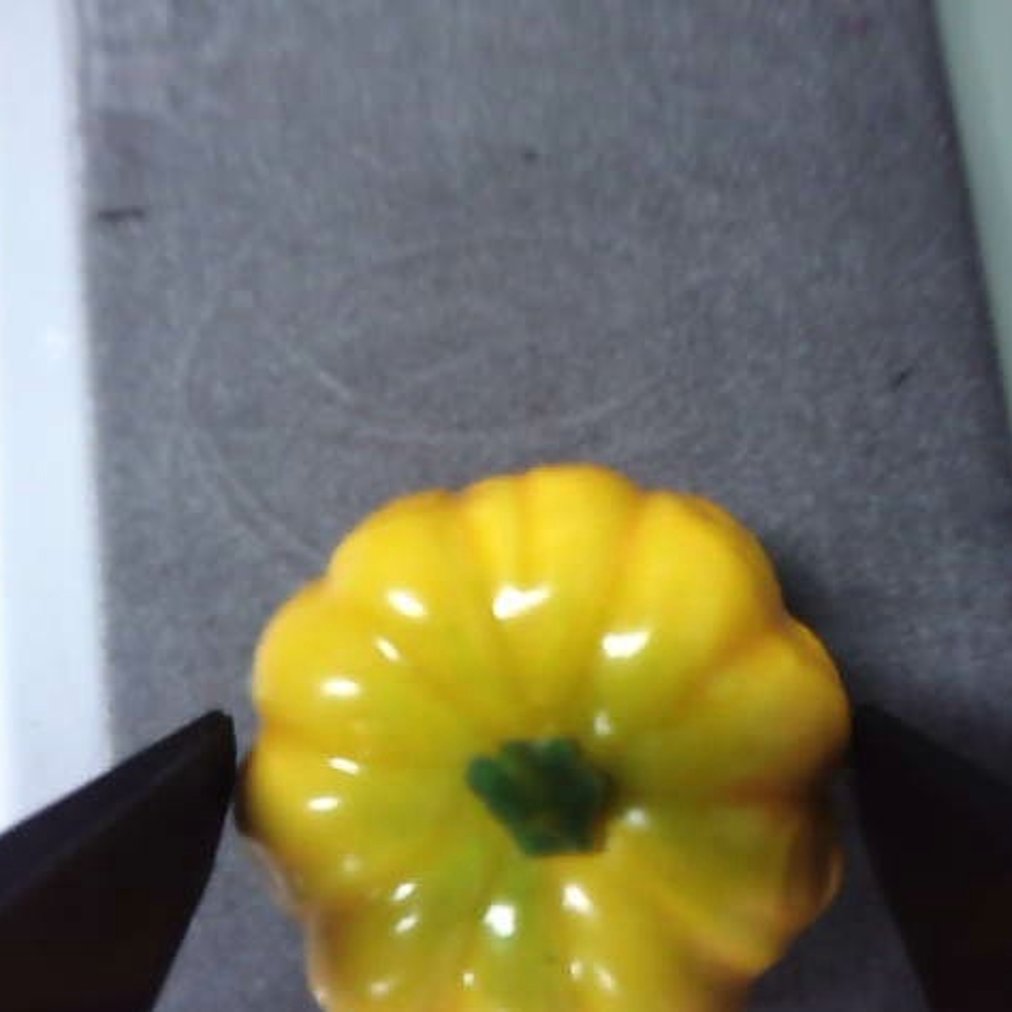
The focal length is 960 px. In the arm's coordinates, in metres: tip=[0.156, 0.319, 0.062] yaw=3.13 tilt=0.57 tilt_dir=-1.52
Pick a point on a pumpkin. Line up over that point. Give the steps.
Pumpkin: at (568, 620)
Where the gripper would land: (549, 740)
Error right in the image ≈ 0.002 m
Error up in the image ≈ 0.014 m
Image right, in the arm's axes = (cos(yaw), sin(yaw)) = (cos(3.13), sin(3.13)) = (-1.000, 0.012)
Image up, in the arm's axes = (-sin(yaw), cos(yaw)) = (-0.012, -1.000)
Move = error right × image right + error up × image up = 0.002 × (-1.000, 0.012) + 0.014 × (-0.012, -1.000) = (-0.002, -0.014) m
Goal = tip + move = (0.156, 0.319) + (-0.002, -0.014) = (0.154, 0.305) m
Distance to move = √((-0.002)² + (-0.014)²) = 0.014 m
Already lined up (within 0.02 m)? 0.014 < 0.02, so yes
